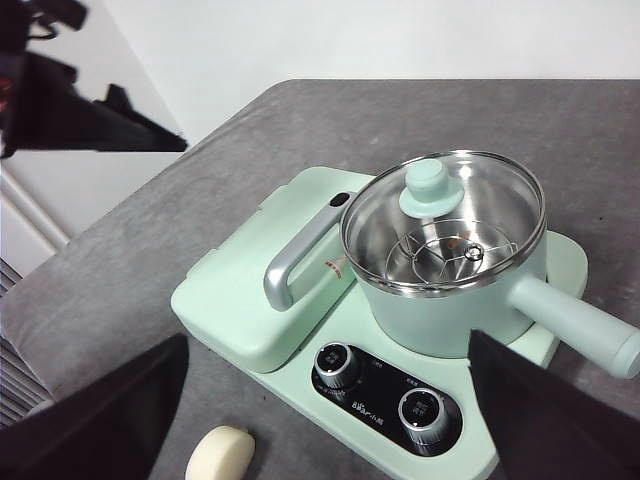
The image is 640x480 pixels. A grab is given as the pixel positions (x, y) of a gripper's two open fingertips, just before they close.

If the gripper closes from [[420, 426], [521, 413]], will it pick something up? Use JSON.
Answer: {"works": false, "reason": "finger_hits_object"}

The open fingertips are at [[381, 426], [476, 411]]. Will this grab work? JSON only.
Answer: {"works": true}

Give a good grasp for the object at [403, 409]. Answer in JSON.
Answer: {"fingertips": [[390, 426], [467, 412]]}

